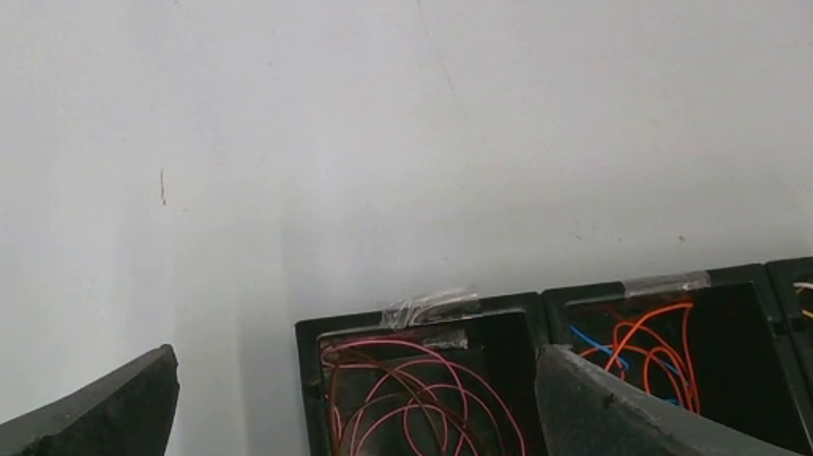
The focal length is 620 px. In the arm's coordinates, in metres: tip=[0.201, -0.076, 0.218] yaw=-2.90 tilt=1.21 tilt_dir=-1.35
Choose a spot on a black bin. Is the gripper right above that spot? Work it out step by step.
Black bin: at (494, 341)
Going straight down, the gripper lands at: (341, 438)
Error right in the image ~ 0.084 m
Error up in the image ~ 0.049 m
Image right, in the arm's axes = (cos(yaw), sin(yaw)) = (cos(-2.90), sin(-2.90)) = (-0.971, -0.239)
Image up, in the arm's axes = (-sin(yaw), cos(yaw)) = (0.239, -0.971)
Move = error right * image right + error up * image up = 0.084 * (-0.971, -0.239) + 0.049 * (0.239, -0.971) = (-0.070, -0.068) m
New position = tip + move = (0.201, -0.076) + (-0.070, -0.068) = (0.131, -0.144) m
Distance to move = sqrt((-0.070)**2 + (-0.068)**2) = 0.098 m
Lined up (within 0.02 m)? 0.098 >= 0.02, so no
